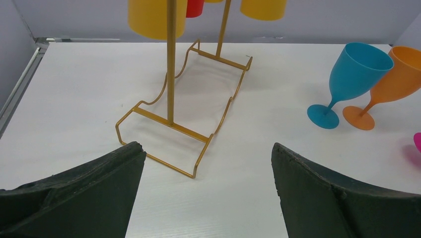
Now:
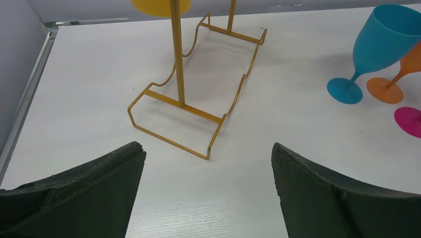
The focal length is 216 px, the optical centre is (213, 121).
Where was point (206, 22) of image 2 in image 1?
[196, 47]
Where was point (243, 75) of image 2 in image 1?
[230, 97]
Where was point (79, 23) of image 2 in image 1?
[71, 40]
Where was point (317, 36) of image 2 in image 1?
[298, 66]
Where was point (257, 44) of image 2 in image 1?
[243, 70]
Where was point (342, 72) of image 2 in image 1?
[320, 99]
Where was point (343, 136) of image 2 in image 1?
[322, 159]
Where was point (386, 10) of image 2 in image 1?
[356, 47]
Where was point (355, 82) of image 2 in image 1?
[332, 109]
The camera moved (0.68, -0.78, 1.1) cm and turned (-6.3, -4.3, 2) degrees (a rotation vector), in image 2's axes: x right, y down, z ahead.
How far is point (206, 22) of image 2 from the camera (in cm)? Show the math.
Same point in image 1: (196, 47)
Lens distortion: small
Corrected for the turn = (196, 47) rotated by (6.3, 4.3, -2) degrees = (209, 20)
Shift in x = 209 − 206 = 3 px, too small to triangulate
Depth by eye ≈ 58.7 cm
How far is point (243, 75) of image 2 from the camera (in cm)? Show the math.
Same point in image 1: (230, 97)
Lens distortion: small
Corrected for the turn = (230, 97) rotated by (6.3, 4.3, -2) degrees = (246, 71)
Shift in y = 71 − 75 = -4 px, too small to triangulate
Depth by eye ≈ 47.0 cm
